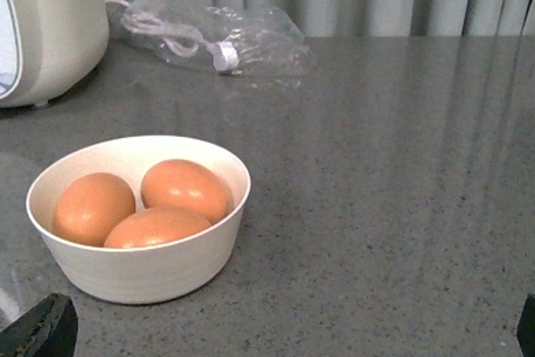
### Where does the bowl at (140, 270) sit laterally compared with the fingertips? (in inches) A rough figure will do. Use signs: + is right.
-2

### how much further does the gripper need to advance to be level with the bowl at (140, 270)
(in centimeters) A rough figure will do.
12

